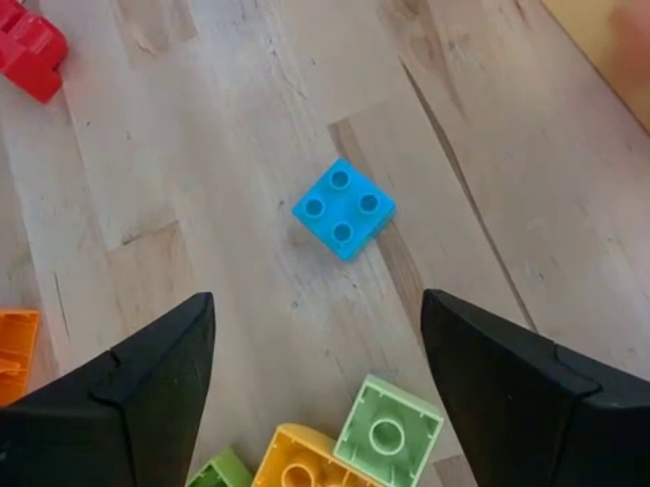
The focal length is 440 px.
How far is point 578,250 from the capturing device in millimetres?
189

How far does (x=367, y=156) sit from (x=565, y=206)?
0.281 feet

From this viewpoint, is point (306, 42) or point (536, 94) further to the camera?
point (306, 42)

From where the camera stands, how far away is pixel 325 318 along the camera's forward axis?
0.202 meters

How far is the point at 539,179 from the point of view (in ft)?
0.640

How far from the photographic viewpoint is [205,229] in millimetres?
218

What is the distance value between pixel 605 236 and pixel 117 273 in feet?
0.741

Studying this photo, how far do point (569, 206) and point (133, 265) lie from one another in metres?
0.205

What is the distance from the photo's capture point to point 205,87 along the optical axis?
9.01 inches

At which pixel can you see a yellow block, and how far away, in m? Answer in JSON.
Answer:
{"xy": [294, 466], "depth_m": 0.173}

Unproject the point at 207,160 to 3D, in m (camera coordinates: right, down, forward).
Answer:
(-0.061, -0.043, 0.223)

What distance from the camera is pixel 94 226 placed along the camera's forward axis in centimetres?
22.9

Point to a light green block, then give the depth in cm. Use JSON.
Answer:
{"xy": [387, 432], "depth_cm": 17.2}

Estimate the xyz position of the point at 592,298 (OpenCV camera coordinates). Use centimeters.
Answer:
(10.6, 2.2, 18.6)

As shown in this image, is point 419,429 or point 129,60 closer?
point 419,429

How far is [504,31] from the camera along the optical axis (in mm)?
206

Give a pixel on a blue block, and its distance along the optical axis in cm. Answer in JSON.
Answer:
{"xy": [343, 207], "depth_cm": 18.6}

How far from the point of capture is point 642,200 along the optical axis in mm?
187

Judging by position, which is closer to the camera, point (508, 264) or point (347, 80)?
point (508, 264)

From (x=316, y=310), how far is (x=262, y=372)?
0.039 m
